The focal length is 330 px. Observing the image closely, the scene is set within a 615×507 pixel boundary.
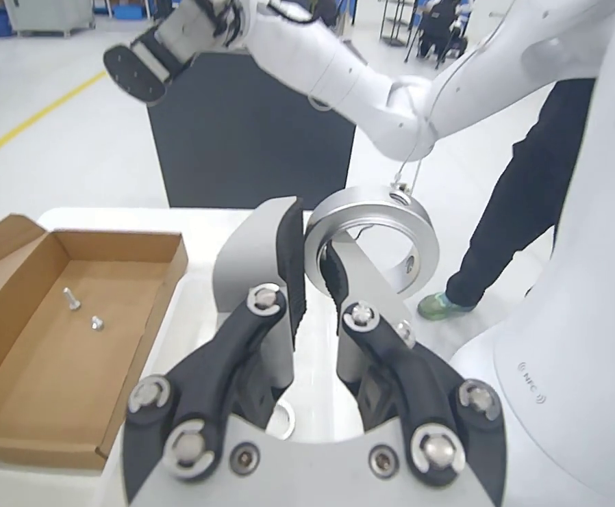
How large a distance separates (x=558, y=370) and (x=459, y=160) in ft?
8.91

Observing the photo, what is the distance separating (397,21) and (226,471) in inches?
265.00

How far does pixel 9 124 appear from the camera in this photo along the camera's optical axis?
244.8 centimetres

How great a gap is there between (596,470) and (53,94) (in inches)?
162.52

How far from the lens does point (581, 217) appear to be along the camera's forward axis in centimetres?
24.0

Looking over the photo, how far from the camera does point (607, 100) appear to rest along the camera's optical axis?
194 millimetres

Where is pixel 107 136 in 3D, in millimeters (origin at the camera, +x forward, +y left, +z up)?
(2447, 1547, 900)

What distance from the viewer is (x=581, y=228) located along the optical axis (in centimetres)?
24.0

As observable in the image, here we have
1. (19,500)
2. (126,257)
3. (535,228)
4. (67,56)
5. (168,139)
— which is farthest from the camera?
(67,56)

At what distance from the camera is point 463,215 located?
6.719ft

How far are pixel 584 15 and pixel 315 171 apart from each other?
1054 mm

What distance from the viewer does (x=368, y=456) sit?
0.205ft

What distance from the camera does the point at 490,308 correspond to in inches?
58.12

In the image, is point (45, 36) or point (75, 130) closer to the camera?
point (75, 130)

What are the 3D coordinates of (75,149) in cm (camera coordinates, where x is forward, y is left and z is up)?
(226.8, 166.3, 74.2)

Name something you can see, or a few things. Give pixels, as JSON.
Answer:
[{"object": "silver metal ring", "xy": [368, 239]}]

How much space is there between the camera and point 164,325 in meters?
0.44

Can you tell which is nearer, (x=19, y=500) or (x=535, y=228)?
(x=19, y=500)
